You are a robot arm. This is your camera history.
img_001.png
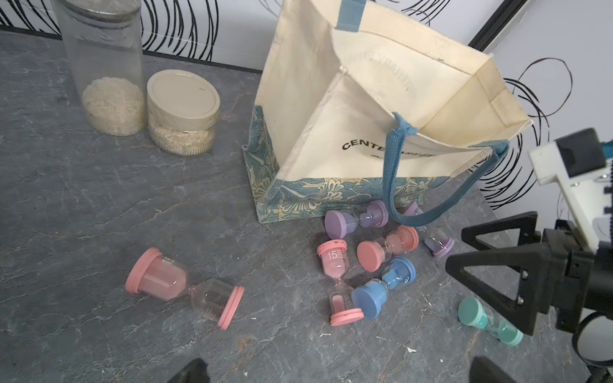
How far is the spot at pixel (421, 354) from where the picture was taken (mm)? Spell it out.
Three hundred seventy-five millimetres
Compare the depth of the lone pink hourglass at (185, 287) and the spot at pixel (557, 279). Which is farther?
The lone pink hourglass at (185, 287)
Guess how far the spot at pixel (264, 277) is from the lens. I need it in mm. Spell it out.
Three hundred fifty-eight millimetres
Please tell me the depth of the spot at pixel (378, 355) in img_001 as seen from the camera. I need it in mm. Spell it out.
Three hundred fifty-four millimetres
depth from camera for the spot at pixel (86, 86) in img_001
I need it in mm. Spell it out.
Three hundred forty-one millimetres
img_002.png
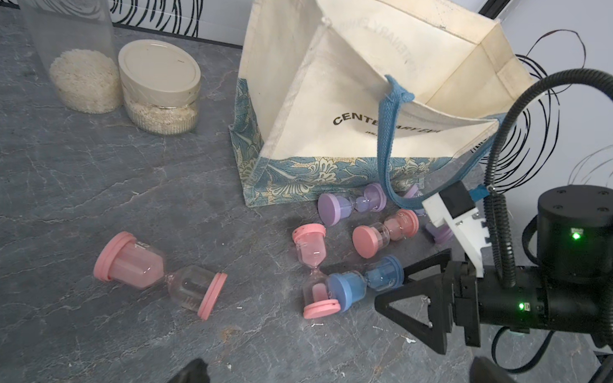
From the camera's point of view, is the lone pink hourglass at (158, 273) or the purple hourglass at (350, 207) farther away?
The purple hourglass
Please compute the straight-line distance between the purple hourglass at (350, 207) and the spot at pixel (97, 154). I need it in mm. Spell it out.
Three hundred five millimetres
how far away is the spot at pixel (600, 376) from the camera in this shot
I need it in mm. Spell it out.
Four hundred thirty-nine millimetres
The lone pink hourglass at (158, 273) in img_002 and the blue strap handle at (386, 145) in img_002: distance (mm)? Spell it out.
Two hundred forty-seven millimetres
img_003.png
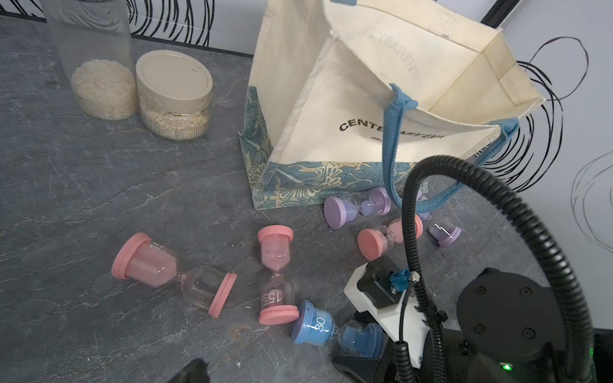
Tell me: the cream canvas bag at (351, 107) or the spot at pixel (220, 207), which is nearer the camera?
The cream canvas bag at (351, 107)
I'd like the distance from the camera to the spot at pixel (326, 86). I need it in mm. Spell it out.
Two hundred fifty-seven millimetres
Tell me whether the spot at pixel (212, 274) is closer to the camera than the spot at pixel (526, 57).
Yes
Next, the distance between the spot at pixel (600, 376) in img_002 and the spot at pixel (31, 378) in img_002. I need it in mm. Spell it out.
Eight hundred two millimetres
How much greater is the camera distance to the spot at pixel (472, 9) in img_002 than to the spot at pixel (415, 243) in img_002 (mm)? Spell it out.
Two hundred two millimetres
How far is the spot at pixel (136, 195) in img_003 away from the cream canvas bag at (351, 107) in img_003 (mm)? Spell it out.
Two hundred fifty-nine millimetres
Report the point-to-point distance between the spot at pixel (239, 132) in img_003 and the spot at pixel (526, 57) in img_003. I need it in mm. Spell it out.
Six hundred sixty-three millimetres
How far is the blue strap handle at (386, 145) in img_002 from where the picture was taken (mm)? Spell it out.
Two hundred sixty-eight millimetres
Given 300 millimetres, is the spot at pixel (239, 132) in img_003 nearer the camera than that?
No
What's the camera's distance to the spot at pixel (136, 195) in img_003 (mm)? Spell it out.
Three hundred forty-three millimetres
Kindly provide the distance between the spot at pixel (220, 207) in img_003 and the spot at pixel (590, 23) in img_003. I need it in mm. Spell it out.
Seven hundred fifty-two millimetres
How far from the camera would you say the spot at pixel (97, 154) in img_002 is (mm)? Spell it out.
Three hundred forty-four millimetres
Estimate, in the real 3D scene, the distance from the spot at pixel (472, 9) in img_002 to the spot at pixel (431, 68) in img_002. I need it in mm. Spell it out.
Three hundred seventy-five millimetres
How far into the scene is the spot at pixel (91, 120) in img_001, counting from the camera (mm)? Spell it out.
Three hundred seventy-three millimetres
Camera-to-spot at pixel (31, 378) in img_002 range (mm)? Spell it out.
Two hundred thirty-five millimetres
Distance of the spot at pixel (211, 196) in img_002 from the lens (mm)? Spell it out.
Three hundred sixty-four millimetres
